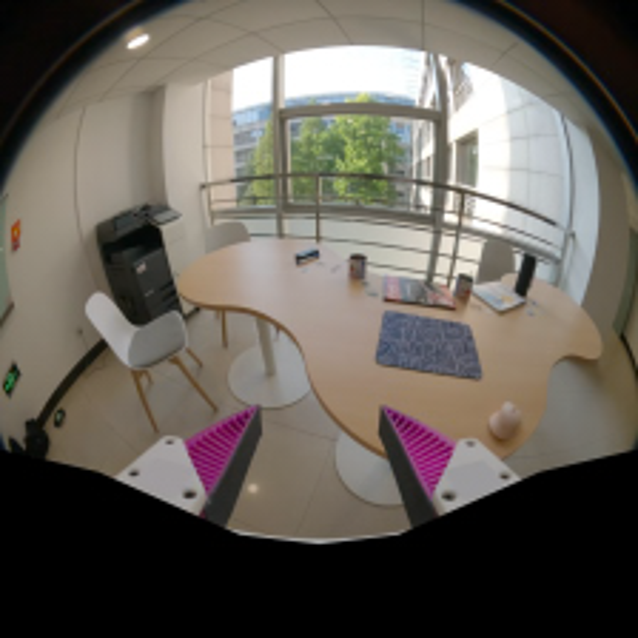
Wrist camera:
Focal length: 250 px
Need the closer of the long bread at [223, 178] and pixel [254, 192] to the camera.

not in the image

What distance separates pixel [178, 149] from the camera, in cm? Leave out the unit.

179

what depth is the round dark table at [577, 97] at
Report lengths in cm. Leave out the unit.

no round dark table in view

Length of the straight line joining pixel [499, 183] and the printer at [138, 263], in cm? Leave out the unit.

317

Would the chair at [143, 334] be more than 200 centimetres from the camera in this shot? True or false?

false

